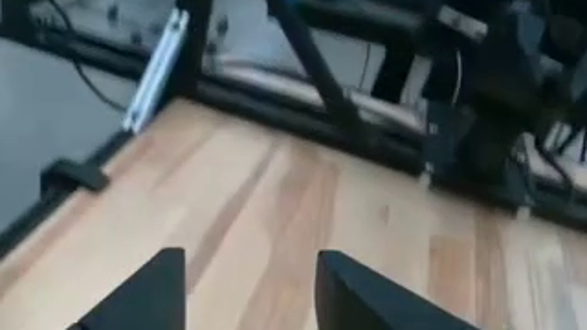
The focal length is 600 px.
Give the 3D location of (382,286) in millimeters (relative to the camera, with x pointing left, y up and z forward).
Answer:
(-13, -18, 92)

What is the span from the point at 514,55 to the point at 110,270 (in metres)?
0.360

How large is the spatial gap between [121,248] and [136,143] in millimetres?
162

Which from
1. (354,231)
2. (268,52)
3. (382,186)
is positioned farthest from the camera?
(268,52)

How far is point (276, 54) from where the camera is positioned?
788 millimetres

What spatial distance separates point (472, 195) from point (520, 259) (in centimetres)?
9.7

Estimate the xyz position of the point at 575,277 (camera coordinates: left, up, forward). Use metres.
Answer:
(-0.270, -0.110, 0.631)

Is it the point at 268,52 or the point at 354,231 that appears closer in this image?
the point at 354,231

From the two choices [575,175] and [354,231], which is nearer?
[354,231]

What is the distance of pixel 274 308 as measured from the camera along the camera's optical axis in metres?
0.471

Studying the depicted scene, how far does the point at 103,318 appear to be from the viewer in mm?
73

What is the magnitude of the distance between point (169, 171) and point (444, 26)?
0.284 meters

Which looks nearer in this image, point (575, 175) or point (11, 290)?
point (11, 290)

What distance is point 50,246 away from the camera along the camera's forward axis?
1.481 feet

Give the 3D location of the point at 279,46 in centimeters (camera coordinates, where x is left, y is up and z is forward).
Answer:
(2.1, 15.4, 78.5)

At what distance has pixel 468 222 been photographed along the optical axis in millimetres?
661

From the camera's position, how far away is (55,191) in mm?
507

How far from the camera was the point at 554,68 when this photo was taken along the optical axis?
1.683ft

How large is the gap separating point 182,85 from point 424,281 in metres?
0.367

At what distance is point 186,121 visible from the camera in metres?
0.674

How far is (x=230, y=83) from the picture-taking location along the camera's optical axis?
754 millimetres

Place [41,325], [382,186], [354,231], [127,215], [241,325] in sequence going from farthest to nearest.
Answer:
[382,186] → [354,231] → [127,215] → [241,325] → [41,325]

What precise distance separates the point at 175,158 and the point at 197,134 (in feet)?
0.205
